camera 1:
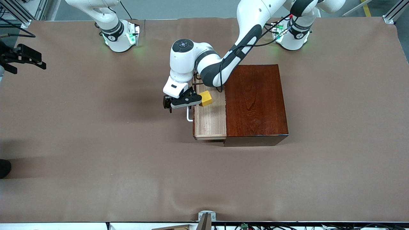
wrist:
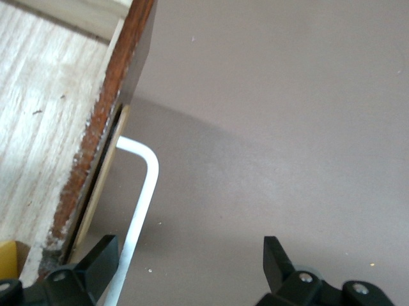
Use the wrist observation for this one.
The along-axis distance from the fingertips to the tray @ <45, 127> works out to 10 millimetres.
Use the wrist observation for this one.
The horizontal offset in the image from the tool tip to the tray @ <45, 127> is 99 millimetres to the left.
